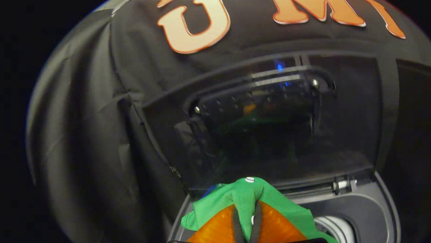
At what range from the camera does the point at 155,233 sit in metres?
0.48

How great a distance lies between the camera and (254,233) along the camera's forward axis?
0.236 feet

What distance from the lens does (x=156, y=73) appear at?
25.72 inches

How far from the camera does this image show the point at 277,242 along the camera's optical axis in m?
0.06

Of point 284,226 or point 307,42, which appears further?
point 307,42

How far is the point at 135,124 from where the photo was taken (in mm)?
624

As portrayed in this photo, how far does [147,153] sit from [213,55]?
0.57 m

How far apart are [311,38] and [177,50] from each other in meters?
0.53

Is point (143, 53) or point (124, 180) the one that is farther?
point (143, 53)

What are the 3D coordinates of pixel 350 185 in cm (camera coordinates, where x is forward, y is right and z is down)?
(17.2, 25.3, 13.6)

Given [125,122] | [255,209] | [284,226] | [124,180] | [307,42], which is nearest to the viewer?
[284,226]

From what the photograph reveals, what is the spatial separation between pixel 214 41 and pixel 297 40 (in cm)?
29.9

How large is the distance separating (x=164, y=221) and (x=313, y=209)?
2.397ft

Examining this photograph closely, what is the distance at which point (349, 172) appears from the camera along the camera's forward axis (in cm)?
17.7

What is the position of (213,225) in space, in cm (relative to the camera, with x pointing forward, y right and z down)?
(9.0, -0.6, 9.0)

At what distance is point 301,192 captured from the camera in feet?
0.73

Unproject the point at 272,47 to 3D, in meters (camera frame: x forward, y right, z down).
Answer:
(0.437, 0.177, -0.303)

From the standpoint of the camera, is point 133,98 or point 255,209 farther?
point 133,98

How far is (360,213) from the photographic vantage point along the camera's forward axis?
5.00 inches

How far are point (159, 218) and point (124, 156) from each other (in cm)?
39.4

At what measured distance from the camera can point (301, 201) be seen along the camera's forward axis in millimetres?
214

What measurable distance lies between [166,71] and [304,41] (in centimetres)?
57.9

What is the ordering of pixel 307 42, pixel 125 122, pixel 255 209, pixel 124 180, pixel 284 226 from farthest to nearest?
1. pixel 125 122
2. pixel 124 180
3. pixel 307 42
4. pixel 255 209
5. pixel 284 226
